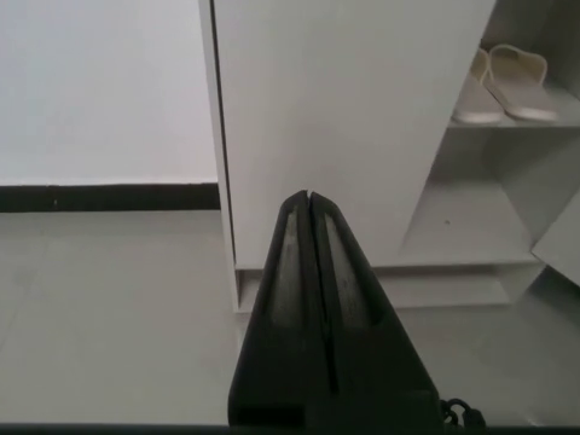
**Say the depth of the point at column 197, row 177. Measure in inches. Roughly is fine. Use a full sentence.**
From where the picture was taken, the point at column 197, row 177 is about 29 inches away.

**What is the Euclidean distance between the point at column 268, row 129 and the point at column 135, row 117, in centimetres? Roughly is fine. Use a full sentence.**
The point at column 135, row 117 lies at a distance from the point at column 268, row 129 of about 37 centimetres.

